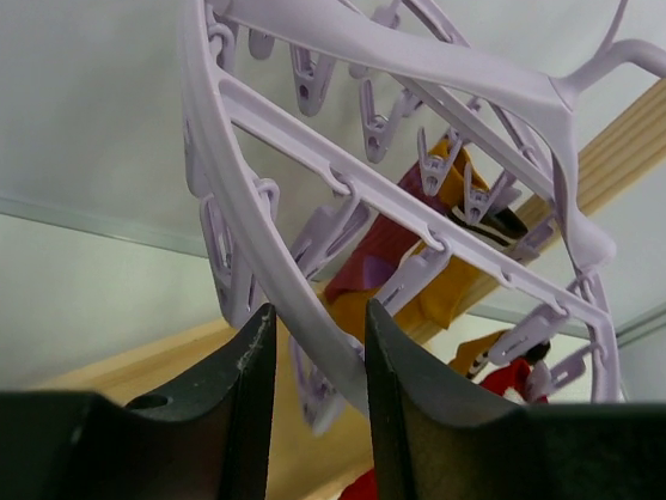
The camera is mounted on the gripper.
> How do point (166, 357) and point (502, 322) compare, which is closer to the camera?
Point (166, 357).
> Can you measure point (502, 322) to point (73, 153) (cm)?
~70.0 cm.
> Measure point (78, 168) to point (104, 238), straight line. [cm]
~10.0 cm.
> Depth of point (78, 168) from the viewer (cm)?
~56.5 cm.
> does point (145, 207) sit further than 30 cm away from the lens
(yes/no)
Yes.
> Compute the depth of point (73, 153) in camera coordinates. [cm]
~54.8 cm.
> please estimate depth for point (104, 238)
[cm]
~61.8 cm.
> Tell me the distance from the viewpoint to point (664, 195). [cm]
~61.2 cm.
